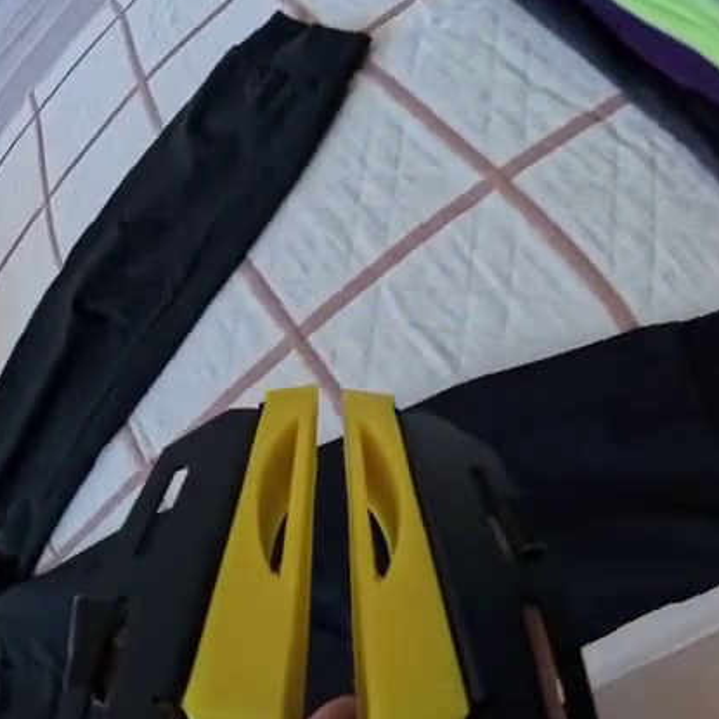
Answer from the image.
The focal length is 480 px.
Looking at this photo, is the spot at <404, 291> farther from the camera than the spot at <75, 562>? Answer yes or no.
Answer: no
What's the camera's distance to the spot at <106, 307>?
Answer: 46.2 centimetres
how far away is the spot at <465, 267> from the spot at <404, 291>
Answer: 4.8 centimetres
